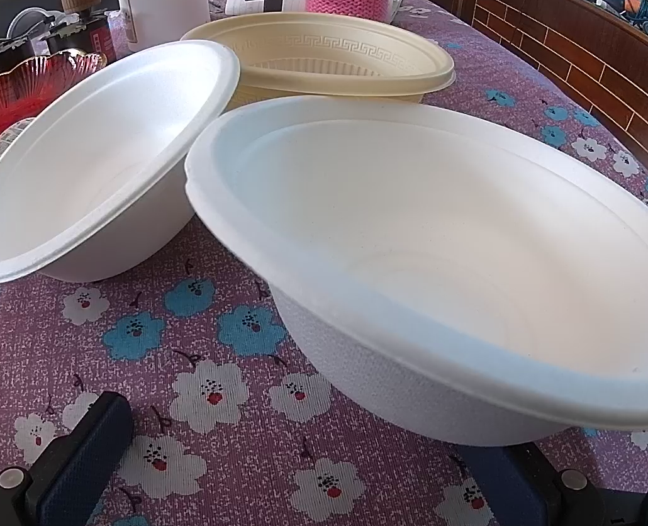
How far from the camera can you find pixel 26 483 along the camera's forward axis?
5.5 centimetres

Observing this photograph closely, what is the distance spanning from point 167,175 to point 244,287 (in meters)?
0.06

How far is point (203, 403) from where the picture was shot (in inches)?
4.14

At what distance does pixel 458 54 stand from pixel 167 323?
0.31 metres

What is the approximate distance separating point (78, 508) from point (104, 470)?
1.5 centimetres

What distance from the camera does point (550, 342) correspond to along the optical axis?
108 millimetres

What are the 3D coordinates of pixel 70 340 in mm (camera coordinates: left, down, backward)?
(90, 27, -114)

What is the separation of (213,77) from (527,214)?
12.2 centimetres

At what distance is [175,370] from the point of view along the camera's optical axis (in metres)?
0.11

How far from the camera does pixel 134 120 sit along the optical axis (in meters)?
0.16

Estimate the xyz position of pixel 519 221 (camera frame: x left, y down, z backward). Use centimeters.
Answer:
(-7.3, -1.6, -13.1)

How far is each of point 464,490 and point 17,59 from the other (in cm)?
44.3

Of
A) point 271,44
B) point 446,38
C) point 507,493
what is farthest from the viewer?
point 446,38

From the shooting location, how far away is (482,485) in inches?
3.36

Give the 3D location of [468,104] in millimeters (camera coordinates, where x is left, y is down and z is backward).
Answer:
(-99, -107, -234)

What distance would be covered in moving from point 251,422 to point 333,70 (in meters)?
0.21

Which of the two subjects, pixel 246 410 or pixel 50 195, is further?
pixel 50 195

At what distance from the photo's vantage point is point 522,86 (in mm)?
252

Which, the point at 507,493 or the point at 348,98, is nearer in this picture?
the point at 507,493

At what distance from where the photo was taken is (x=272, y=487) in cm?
9.2

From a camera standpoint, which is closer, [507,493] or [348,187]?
[507,493]

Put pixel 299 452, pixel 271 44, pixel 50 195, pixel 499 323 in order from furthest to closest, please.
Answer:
pixel 271 44 → pixel 50 195 → pixel 499 323 → pixel 299 452

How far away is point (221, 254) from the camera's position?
0.14m
